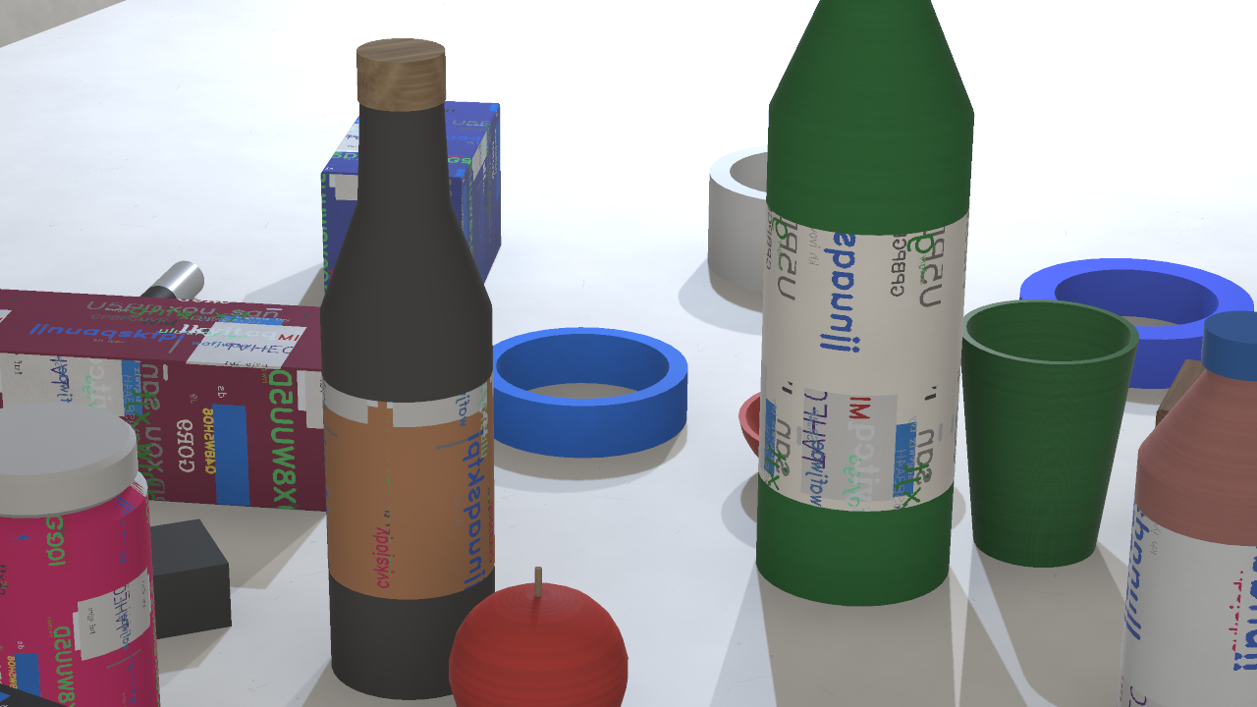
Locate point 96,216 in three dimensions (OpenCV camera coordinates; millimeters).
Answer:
(-279, -72, 1510)

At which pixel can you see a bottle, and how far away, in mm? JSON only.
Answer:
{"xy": [406, 395], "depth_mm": 981}

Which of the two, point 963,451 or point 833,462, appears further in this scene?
point 963,451

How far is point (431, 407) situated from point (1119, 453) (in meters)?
0.375

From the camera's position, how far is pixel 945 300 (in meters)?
1.063

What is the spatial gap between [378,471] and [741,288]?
45.5 cm

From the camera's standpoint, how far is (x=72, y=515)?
0.918 metres

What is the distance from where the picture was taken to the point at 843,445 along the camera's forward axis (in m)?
1.072

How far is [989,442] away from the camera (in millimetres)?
1114

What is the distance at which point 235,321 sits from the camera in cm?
119.6

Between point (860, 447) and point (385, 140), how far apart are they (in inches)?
8.91

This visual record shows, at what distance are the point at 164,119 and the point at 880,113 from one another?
29.10 inches

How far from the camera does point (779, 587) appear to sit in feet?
3.640

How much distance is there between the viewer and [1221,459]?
93.0 centimetres

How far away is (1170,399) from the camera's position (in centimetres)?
113.6

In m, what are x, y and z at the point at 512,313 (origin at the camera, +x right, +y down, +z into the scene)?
(-0.056, -0.019, 1.383)

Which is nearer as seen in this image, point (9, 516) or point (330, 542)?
point (9, 516)

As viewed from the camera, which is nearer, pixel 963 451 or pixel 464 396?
pixel 464 396
